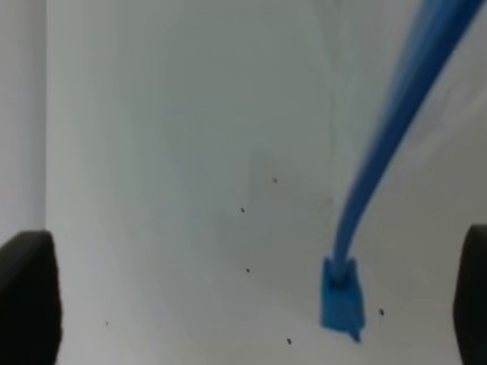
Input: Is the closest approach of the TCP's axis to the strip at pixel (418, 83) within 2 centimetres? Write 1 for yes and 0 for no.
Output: 0
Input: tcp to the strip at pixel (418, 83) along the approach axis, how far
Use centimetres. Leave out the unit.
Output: 8.7
